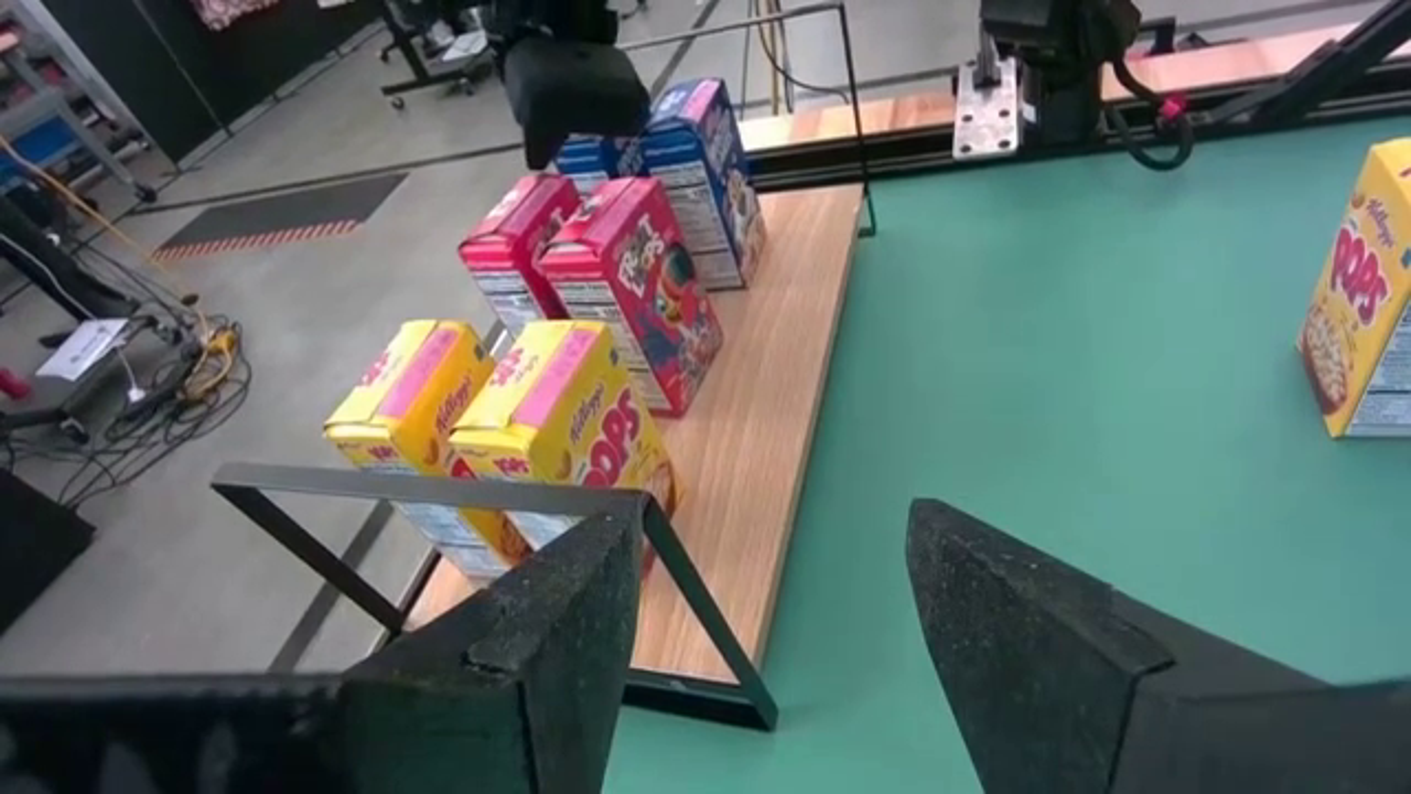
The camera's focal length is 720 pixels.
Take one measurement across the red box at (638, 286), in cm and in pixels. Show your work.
True size ~ 12.9 cm
Edge pixels: (584, 200), (700, 385)
Apparent size = sqrt((700 - 584)**2 + (385 - 200)**2) = 218 px
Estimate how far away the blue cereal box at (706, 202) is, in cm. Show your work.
True size ~ 13.3 cm
Edge pixels: (675, 87), (729, 287)
Apparent size = sqrt((729 - 675)**2 + (287 - 87)**2) = 207 px
Depth = focal length * true size / apparent size = 720 * 13.3 / 207 = 46.3 cm
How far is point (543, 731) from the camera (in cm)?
6.4
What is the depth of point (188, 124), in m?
4.475
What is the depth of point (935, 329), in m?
0.480
